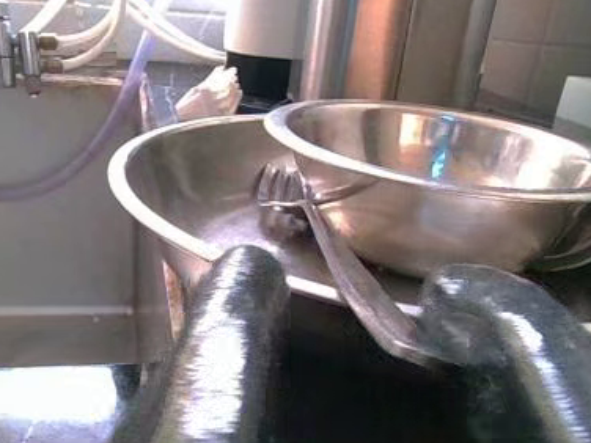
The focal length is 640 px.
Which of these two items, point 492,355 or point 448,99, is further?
point 448,99

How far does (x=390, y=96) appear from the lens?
379 millimetres

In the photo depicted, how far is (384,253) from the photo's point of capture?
205 mm

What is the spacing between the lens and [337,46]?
1.230 ft

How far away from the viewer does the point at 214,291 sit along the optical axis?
82 mm

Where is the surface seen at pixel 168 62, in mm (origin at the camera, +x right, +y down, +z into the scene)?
(-108, -136, 545)

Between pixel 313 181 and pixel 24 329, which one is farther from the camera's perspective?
pixel 24 329

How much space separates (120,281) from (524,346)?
0.556 m

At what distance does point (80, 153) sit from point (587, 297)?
0.446 meters

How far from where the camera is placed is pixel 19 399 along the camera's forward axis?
0.456 feet

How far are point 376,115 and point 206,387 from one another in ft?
0.710

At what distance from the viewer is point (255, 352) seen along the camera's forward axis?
67 millimetres

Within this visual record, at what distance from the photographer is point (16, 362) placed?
1.703 feet

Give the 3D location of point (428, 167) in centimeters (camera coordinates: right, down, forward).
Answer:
(5.4, -2.1, 26.0)

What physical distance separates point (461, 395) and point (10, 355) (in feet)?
1.728

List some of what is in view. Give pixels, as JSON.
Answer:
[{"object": "fork", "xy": [348, 272]}]

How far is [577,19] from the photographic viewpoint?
67.2cm

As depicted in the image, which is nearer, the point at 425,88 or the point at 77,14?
the point at 425,88
